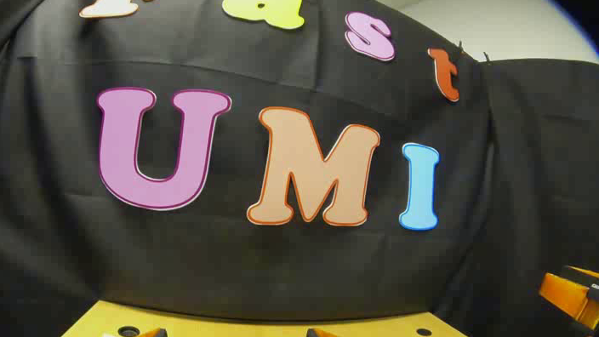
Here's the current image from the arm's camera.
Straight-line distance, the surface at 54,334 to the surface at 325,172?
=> 982 mm
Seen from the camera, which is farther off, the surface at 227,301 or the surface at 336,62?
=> the surface at 336,62
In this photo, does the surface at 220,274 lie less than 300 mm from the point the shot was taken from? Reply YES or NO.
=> NO
